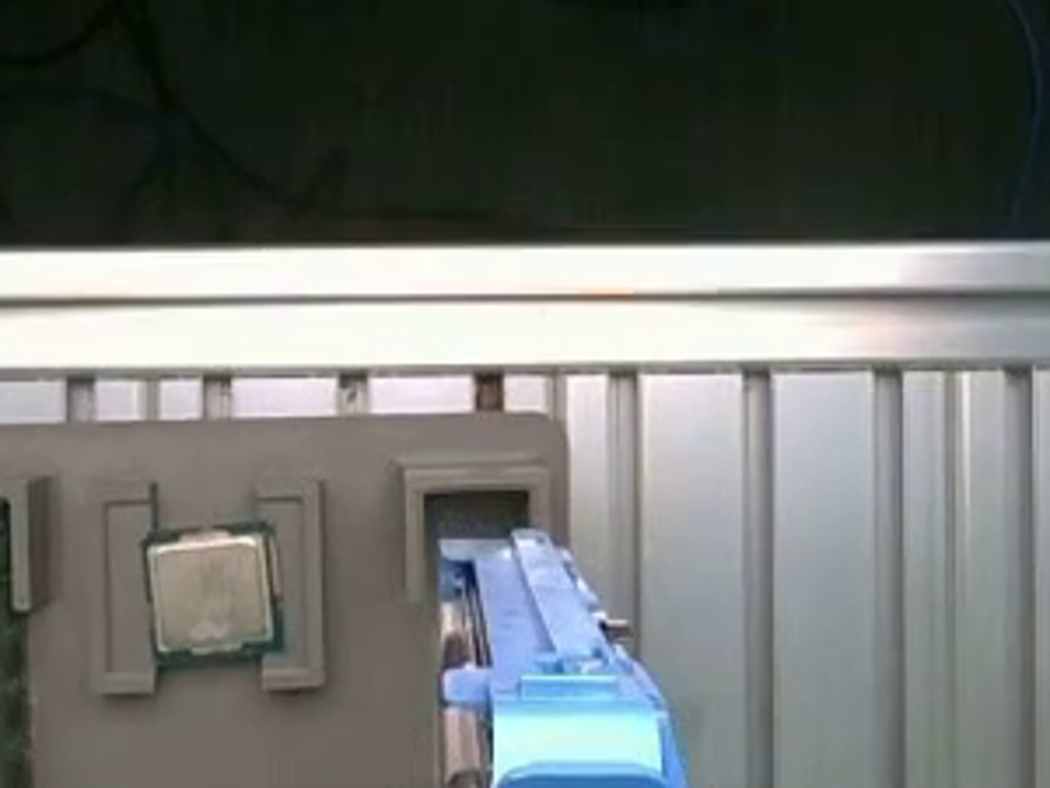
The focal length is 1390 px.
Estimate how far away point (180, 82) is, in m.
1.222
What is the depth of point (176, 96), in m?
1.222
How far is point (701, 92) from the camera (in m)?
1.243
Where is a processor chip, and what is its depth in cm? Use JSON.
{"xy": [211, 579], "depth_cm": 38.4}
